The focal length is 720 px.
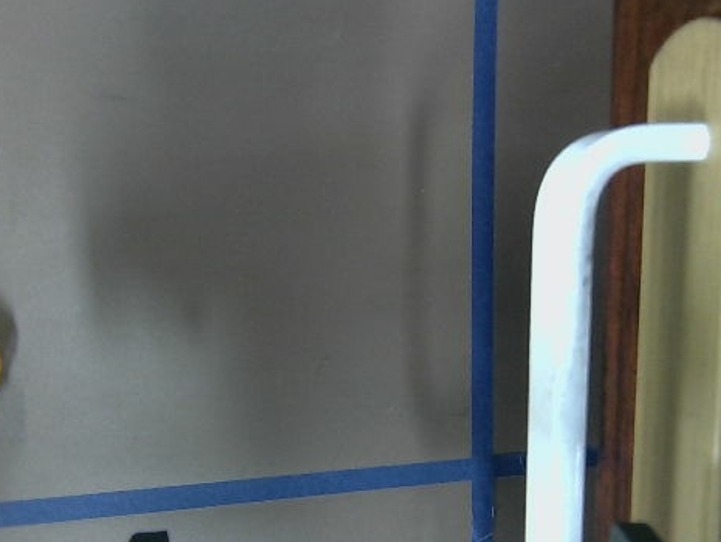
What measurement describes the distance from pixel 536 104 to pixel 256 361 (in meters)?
0.156

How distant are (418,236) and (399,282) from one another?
0.067 feet

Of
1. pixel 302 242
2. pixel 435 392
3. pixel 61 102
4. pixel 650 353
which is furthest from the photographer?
pixel 435 392

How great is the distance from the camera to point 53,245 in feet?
0.847

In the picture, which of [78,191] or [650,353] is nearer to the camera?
[650,353]

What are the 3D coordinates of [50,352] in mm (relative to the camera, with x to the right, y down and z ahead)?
(-115, 30, 262)

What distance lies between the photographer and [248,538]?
28.9 cm

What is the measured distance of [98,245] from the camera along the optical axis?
262 millimetres

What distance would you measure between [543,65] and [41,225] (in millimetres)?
208

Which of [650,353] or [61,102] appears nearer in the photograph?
[650,353]

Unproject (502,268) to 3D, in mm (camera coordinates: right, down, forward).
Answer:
(60, -1, 305)

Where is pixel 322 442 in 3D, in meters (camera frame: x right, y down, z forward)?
(-0.016, 0.070, 0.293)

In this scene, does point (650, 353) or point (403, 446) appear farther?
point (403, 446)

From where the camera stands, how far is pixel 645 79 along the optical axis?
185 mm

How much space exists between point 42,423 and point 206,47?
15.3cm

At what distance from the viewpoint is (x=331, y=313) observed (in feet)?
0.946

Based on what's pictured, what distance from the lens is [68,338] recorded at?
26.3 cm

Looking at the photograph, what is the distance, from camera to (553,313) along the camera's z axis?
0.481 feet

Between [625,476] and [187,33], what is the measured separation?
208 millimetres

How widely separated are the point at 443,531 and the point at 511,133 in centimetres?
17.2

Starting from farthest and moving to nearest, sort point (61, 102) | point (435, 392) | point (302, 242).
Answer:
point (435, 392) → point (302, 242) → point (61, 102)

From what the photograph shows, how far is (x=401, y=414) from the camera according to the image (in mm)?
301

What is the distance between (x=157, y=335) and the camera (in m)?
0.271
